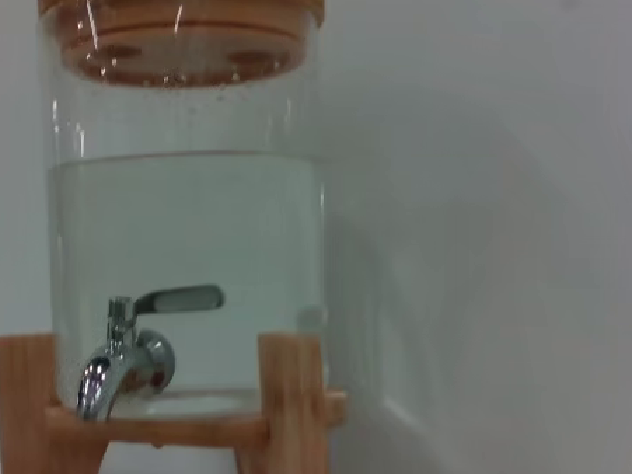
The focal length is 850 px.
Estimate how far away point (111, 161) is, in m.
0.408
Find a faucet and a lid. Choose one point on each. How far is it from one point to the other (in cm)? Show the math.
Faucet: pixel (136, 361), depth ≈ 38.7 cm
Lid: pixel (133, 18), depth ≈ 40.1 cm
Offset across the image ≈ 16.0 cm
Depth offset = 40.1 - 38.7 = 1.4 cm
Straight-line distance = √(offset across the image² + depth offset²) = √(16.0² + 1.4²) = 16.1 cm
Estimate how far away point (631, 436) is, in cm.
45.6
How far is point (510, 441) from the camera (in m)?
0.498
